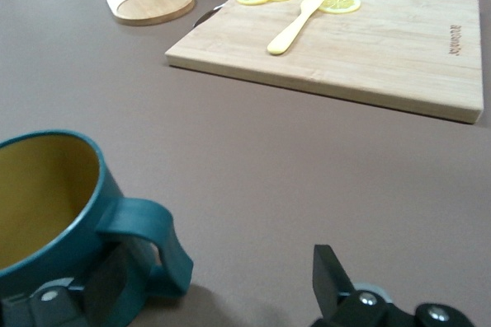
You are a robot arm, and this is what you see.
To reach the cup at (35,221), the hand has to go left.
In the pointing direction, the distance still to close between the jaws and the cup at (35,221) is 0.8 inches.
